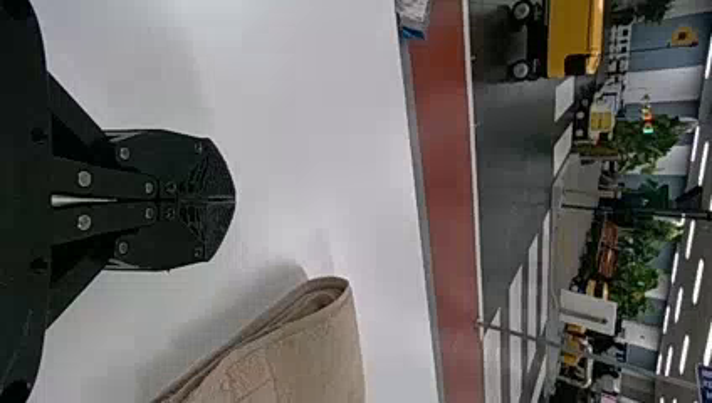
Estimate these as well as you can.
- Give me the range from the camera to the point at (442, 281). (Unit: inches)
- 110.3 inches
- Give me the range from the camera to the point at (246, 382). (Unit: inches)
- 10.5 inches
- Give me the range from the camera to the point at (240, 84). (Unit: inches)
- 10.9 inches
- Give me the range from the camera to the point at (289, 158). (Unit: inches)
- 12.8 inches
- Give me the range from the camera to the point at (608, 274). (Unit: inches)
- 378.4 inches
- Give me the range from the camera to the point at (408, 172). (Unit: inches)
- 19.6 inches
